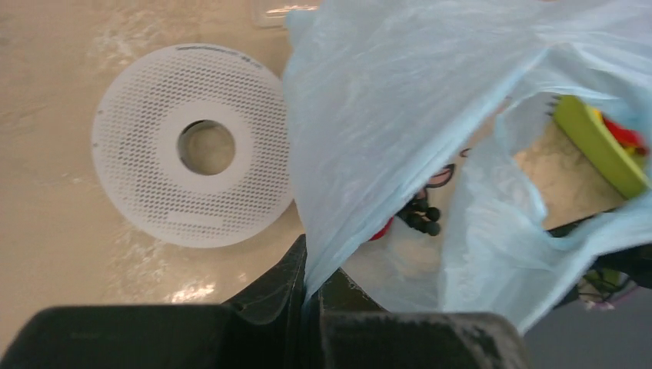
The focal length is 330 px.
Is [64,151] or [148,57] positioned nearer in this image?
[148,57]

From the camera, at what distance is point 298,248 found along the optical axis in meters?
0.121

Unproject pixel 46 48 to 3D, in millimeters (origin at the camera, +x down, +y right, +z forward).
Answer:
(-144, -294, 337)

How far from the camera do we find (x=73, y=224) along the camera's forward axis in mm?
354

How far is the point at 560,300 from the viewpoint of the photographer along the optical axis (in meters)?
0.524

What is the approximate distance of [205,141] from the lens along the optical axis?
1.247 feet

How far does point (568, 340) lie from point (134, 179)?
0.666 meters

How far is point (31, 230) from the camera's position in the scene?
34.5cm

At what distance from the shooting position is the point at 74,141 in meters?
0.349

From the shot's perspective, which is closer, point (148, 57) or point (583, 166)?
point (148, 57)

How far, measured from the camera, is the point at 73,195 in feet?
1.155

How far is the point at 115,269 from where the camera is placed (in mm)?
367

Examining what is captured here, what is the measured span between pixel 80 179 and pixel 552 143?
0.637 m

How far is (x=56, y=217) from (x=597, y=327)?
2.594ft

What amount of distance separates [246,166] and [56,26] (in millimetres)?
247

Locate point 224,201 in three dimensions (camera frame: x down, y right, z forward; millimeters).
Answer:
(14, -107, 329)

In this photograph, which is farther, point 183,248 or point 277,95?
point 183,248
